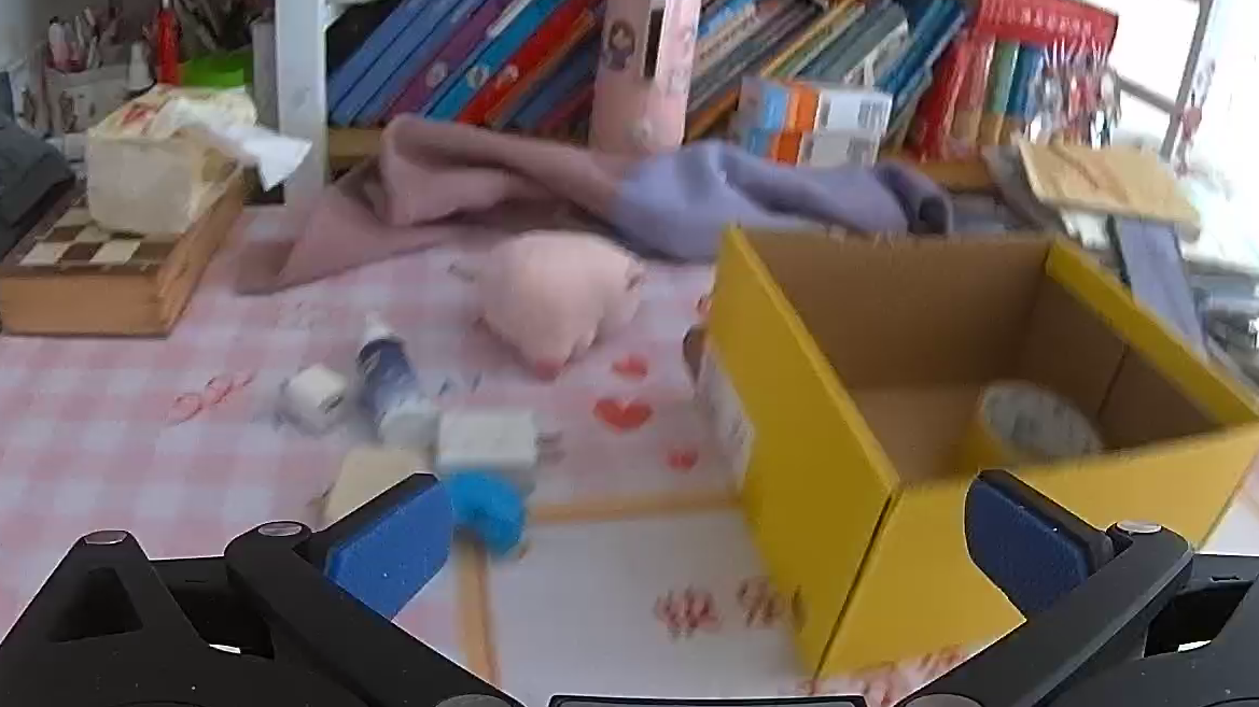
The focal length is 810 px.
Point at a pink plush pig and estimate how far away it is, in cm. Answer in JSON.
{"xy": [557, 296], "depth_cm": 47.5}
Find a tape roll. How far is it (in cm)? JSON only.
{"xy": [1037, 421], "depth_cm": 44.8}
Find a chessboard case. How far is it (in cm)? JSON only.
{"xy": [116, 252], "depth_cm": 43.6}
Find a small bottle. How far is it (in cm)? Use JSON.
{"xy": [381, 377], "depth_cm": 41.5}
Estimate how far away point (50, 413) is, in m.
0.36
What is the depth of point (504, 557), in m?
0.36
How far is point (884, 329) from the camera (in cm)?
50.5
